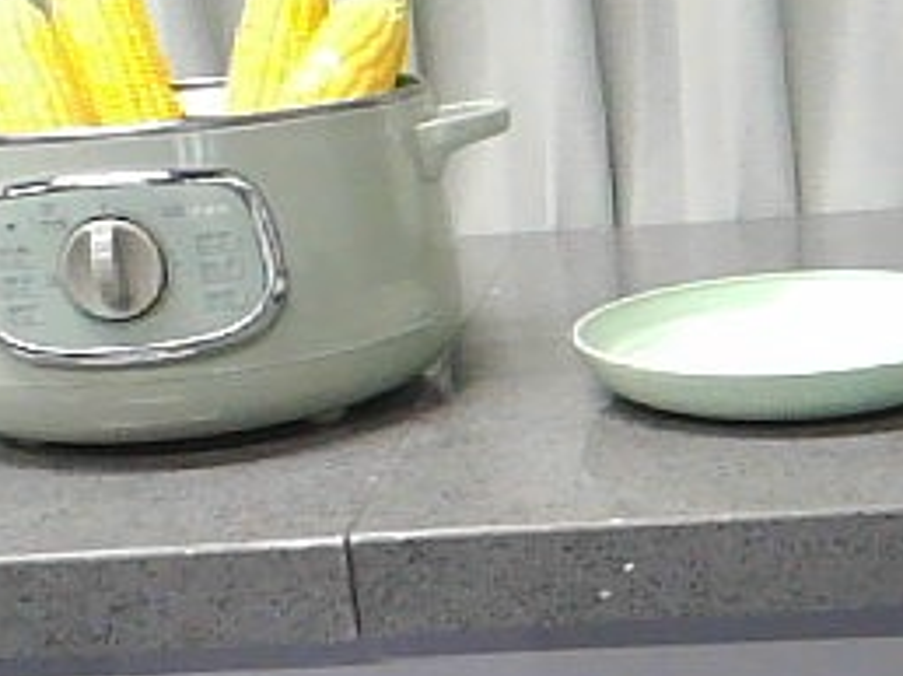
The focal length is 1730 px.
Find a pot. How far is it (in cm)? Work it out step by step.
Pixel: (208, 274)
Edge pixels: (159, 123), (188, 437)
Apparent span = sqrt((188 - 159)^2 + (437 - 123)^2) = 315 px
Physical span ≈ 12.5 cm
Depth = focal length * physical span / apparent span = 1730 * 12.5 / 315 = 68.7 cm
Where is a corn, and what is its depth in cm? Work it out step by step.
Pixel: (99, 12)
Edge pixels: (65, 39), (141, 4)
Apparent span = sqrt((141 - 65)^2 + (39 - 4)^2) = 84 px
Physical span ≈ 4.1 cm
Depth = focal length * physical span / apparent span = 1730 * 4.1 / 84 = 84.4 cm
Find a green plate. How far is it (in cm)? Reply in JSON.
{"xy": [778, 345], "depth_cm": 80.9}
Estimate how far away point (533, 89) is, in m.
1.191
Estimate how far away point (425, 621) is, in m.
0.625
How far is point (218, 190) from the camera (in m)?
0.677
